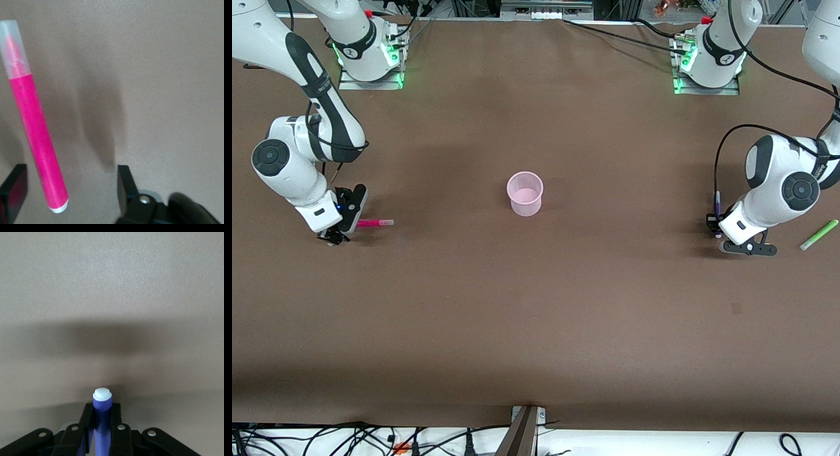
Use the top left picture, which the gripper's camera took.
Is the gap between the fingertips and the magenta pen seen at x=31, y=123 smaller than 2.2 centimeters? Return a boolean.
false

